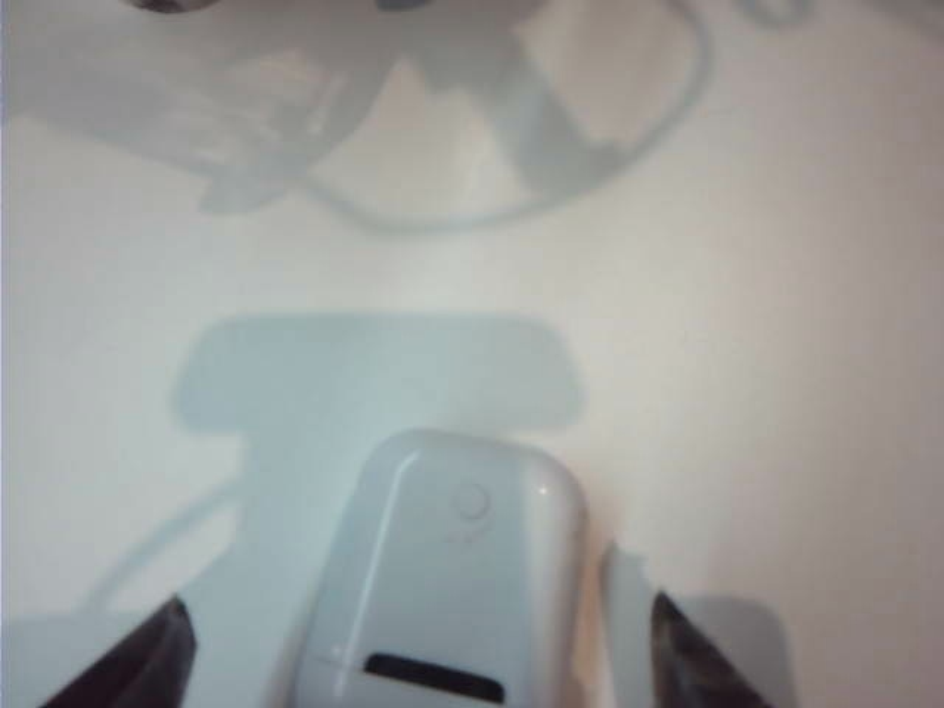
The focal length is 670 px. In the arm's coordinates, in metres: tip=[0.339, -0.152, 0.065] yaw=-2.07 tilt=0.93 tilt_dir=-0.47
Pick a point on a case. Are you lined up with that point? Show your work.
Case: at (444, 567)
Going straight down, the gripper lands at: (426, 626)
Offset right in the picture ≈ 0.003 m
Offset up in the picture ≈ 0.009 m
Picture right, in the arm's axes = (cos(yaw), sin(yaw)) = (cos(-2.07), sin(-2.07)) = (-0.479, -0.878)
Picture up, in the arm's axes = (-sin(yaw), cos(yaw)) = (0.878, -0.479)
Move = offset right × picture right + offset up × picture up = 0.003 × (-0.479, -0.878) + 0.009 × (0.878, -0.479) = (0.006, -0.007) m
Target = tip + move = (0.339, -0.152) + (0.006, -0.007) = (0.345, -0.159) m
Length of the move = √(0.006² + (-0.007)²) = 0.009 m
Lined up (within 0.02 m)? 0.009 < 0.02, so yes
